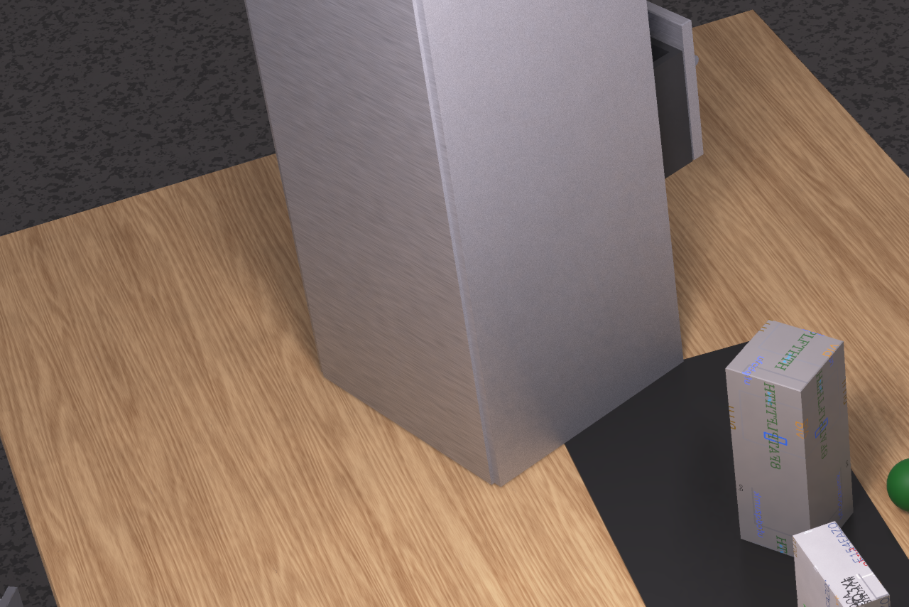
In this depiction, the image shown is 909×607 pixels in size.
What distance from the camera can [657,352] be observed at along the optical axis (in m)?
2.441

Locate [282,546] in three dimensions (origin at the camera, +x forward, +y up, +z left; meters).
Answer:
(2.345, -0.213, 0.151)

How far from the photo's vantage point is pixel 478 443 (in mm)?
2350

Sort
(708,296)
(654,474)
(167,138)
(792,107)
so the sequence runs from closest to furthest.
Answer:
(654,474) < (708,296) < (792,107) < (167,138)

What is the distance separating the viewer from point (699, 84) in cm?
285.1

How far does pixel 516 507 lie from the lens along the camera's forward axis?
7.693 ft

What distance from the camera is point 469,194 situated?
2.189m

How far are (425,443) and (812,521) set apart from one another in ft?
1.299

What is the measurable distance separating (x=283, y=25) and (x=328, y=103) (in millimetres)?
75

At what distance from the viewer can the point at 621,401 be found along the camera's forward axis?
2433 mm

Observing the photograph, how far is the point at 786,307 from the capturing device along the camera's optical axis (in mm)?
2522

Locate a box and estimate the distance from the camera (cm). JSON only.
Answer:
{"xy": [789, 434], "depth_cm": 215.9}

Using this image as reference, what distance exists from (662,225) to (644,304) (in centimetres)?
7.7

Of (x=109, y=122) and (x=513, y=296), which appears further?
(x=109, y=122)

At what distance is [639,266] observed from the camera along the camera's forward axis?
2.375m

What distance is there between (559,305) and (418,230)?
15.8 centimetres

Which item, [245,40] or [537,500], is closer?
[537,500]

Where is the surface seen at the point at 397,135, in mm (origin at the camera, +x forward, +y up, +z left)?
(2193, 138, 47)
